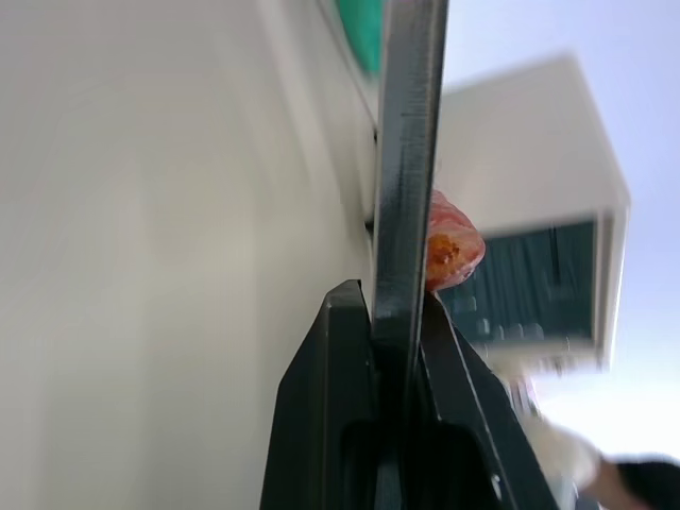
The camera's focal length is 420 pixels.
range to the spot at (435, 265)	83 mm
range the spot at (628, 485) to the spot at (397, 371)	1130 mm
the spot at (628, 485) z-depth	884 mm
sensor-to-spot at (312, 167) distance	252 mm
the spot at (267, 91) vs the spot at (324, 163) closest	the spot at (267, 91)
camera depth of the spot at (397, 371)	63 mm
lens-to-spot at (276, 17) distance	239 mm
3D dist the spot at (276, 17) to the spot at (312, 167)	87 mm
